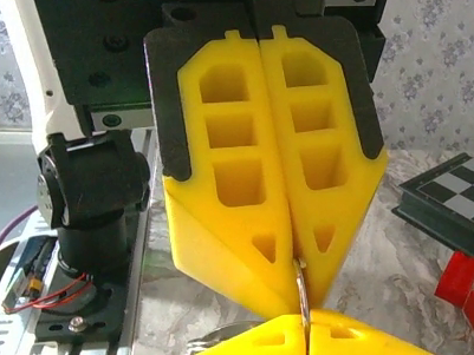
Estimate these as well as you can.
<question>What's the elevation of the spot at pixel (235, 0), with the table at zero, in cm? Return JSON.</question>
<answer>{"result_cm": 32.3}</answer>
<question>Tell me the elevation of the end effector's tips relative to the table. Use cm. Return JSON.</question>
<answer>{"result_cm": 27.2}</answer>
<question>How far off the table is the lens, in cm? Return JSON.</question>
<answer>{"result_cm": 34.8}</answer>
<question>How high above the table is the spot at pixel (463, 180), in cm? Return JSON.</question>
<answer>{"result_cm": 4.1}</answer>
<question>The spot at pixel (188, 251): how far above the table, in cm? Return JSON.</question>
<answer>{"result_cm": 27.8}</answer>
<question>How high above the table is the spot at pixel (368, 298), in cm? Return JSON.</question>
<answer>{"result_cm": 0.0}</answer>
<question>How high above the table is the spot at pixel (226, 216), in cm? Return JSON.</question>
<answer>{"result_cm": 29.1}</answer>
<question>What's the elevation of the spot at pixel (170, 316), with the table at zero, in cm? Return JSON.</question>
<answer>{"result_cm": 0.0}</answer>
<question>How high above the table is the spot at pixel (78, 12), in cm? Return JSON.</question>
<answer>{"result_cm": 31.8}</answer>
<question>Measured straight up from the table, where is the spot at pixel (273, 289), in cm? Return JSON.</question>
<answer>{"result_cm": 28.0}</answer>
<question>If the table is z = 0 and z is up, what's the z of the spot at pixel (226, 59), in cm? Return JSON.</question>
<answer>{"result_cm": 31.5}</answer>
